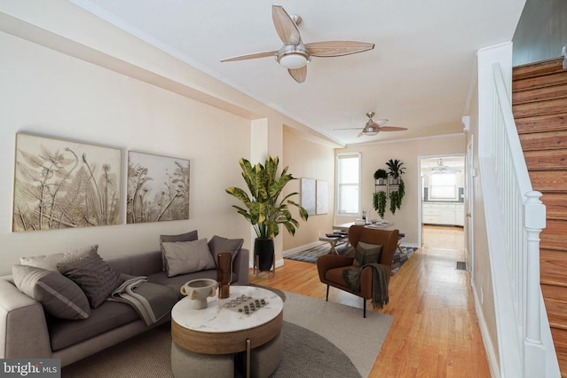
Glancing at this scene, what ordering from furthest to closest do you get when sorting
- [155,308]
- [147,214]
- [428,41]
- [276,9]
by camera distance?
1. [147,214]
2. [428,41]
3. [155,308]
4. [276,9]

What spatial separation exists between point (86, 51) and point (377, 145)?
22.1 feet

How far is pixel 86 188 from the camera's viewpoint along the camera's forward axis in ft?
9.15

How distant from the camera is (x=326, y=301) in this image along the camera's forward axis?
3424 millimetres

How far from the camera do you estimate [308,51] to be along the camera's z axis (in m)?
2.33

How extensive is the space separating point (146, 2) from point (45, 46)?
1.10 meters

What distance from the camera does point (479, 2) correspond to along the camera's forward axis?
2.26 m

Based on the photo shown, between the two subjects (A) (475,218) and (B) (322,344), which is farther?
(A) (475,218)

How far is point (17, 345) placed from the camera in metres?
1.60

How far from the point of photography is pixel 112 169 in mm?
2998

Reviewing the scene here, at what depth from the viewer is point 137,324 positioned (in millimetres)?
2262

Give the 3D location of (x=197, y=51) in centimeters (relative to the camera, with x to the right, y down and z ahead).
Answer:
(-99, -158, 311)

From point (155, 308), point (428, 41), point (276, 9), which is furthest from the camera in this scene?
point (428, 41)

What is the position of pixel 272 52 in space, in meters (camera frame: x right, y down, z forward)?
(-0.09, -1.21, 2.40)

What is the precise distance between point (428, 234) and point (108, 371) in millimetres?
9468

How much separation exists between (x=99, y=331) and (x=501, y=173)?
3.18 meters

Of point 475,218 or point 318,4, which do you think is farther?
point 475,218

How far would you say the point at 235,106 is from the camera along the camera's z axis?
4091 millimetres

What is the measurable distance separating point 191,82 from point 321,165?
4.68 m

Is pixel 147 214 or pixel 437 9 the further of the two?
pixel 147 214

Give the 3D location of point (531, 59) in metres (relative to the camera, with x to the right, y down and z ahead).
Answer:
(3.53, -1.85, 3.85)

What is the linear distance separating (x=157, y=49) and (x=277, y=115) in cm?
239

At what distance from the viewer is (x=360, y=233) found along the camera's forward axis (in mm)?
3680
